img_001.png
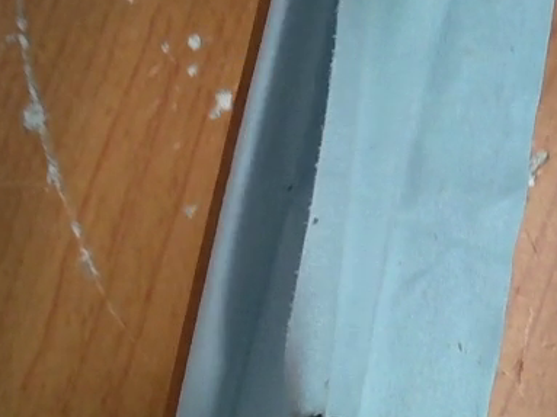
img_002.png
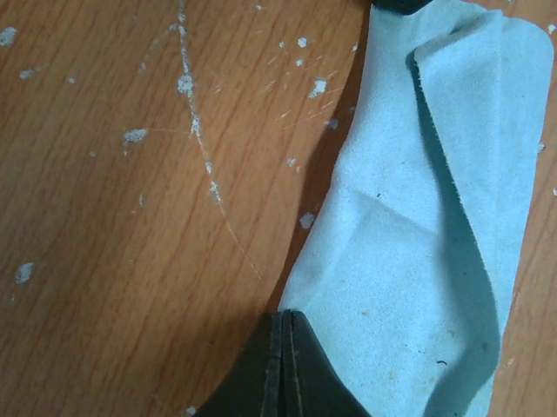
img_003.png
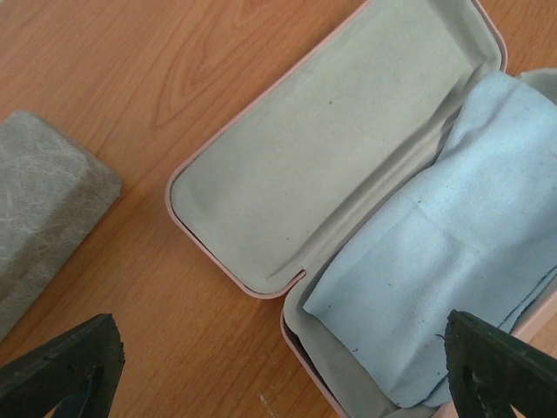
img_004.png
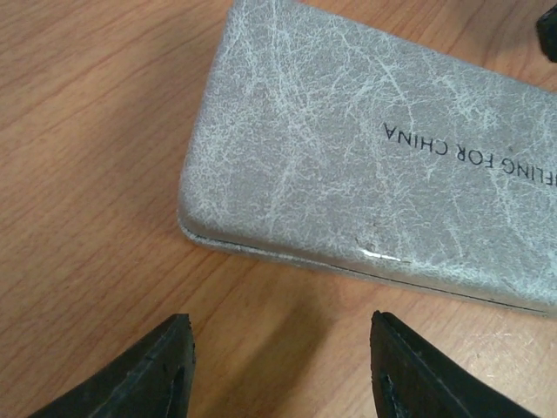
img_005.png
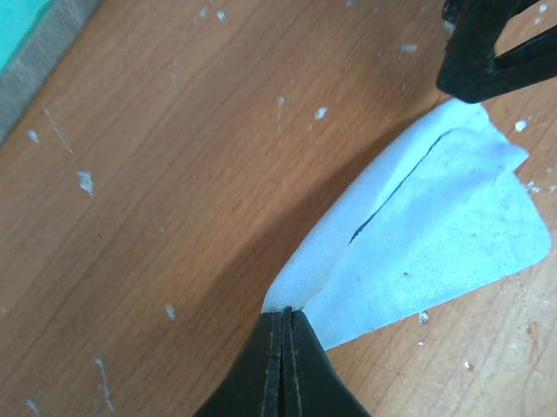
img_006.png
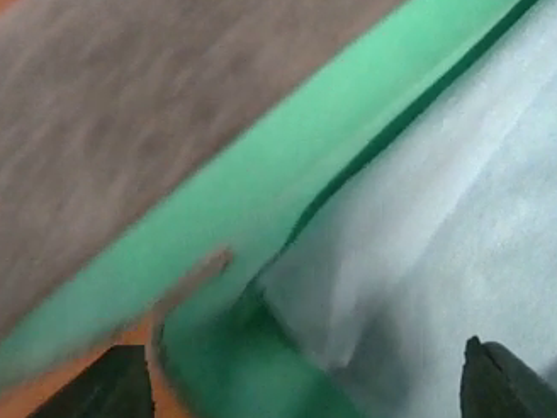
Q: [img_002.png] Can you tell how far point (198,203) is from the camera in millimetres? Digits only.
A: 99
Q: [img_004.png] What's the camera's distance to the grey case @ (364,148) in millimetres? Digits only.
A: 85
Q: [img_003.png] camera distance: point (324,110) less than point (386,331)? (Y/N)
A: N
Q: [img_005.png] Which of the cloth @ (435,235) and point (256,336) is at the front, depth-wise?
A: point (256,336)
